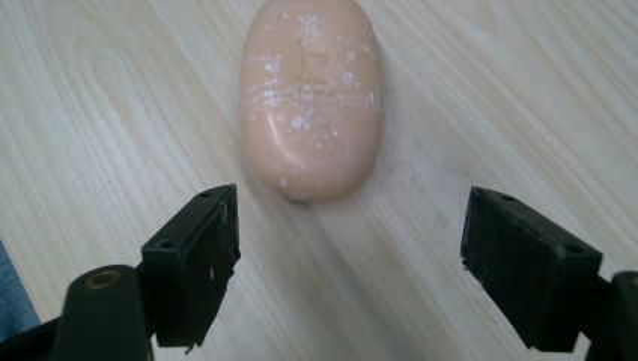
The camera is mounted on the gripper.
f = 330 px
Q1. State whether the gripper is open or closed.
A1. The gripper is open.

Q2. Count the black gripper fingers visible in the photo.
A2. There are two black gripper fingers.

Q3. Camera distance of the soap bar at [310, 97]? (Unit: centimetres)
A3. 12.0 cm or so.

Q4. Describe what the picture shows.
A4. A smooth, rounded, peach-colored object with white specks lies on a light wood-grain surface, with two black gripper fingers in the foreground.

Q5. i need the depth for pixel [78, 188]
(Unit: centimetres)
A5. About 14.3 cm.

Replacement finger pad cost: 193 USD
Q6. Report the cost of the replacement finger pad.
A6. The replacement finger pad costs 193 USD.

